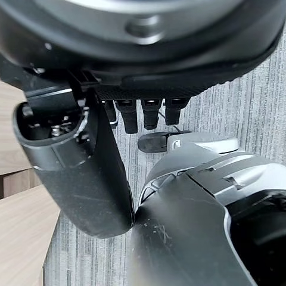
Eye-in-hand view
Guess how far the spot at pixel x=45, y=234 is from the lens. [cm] 64.5 cm or so.
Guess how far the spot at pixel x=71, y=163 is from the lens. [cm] 6.2 cm or so.
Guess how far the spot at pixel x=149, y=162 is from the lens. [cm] 61.6 cm or so.
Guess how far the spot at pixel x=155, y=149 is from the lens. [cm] 58.9 cm or so.
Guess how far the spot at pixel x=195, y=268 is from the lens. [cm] 8.1 cm or so.
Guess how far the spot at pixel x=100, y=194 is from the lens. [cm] 7.4 cm or so.
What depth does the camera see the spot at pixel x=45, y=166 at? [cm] About 6.0 cm from the camera.
